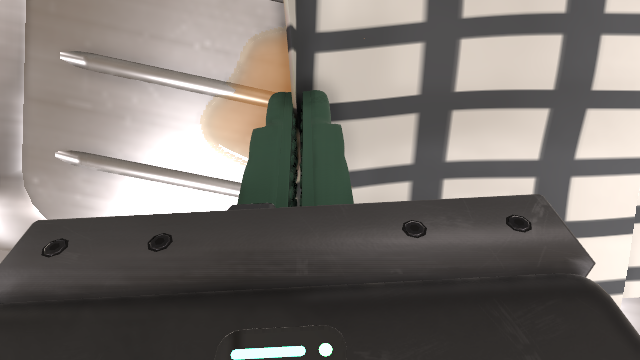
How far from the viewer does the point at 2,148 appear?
0.166 meters

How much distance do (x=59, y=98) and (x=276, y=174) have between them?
0.408ft

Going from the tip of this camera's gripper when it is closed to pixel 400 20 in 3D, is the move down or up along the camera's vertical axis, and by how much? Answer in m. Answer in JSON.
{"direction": "up", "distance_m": 0.038}

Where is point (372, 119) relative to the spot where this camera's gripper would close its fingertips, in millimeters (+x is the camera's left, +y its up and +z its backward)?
(-33, -3, -5)

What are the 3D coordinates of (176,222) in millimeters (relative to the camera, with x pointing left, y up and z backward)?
(30, -9, -77)

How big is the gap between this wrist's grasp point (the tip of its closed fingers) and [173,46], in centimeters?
6.3

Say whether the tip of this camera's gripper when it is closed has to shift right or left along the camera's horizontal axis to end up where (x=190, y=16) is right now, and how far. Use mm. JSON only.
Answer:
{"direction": "left", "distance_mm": 47}

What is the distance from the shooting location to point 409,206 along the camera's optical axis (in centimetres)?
7.8

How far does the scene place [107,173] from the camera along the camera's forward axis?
174mm

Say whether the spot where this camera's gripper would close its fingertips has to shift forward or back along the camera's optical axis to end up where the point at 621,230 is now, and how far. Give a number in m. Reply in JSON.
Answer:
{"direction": "forward", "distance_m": 0.019}

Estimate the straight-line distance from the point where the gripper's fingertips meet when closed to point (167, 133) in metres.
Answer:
0.063

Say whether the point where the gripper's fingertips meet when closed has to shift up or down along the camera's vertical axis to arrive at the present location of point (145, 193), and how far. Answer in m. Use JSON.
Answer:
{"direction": "down", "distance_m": 0.036}

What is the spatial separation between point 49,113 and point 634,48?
26.3cm

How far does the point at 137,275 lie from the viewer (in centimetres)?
6.6

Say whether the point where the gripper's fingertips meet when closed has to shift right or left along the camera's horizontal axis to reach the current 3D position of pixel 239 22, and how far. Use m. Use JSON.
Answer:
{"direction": "left", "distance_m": 0.026}

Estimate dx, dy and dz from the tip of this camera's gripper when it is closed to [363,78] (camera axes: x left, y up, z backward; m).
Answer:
(-0.028, 0.015, -0.001)

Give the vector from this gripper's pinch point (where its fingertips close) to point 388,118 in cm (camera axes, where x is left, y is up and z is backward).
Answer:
(-4.0, -0.2, -0.5)

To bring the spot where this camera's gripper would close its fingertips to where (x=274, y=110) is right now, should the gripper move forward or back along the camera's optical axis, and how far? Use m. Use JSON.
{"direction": "back", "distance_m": 0.020}

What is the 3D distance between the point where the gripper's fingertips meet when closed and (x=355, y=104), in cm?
2.5

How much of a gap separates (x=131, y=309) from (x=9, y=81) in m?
0.159
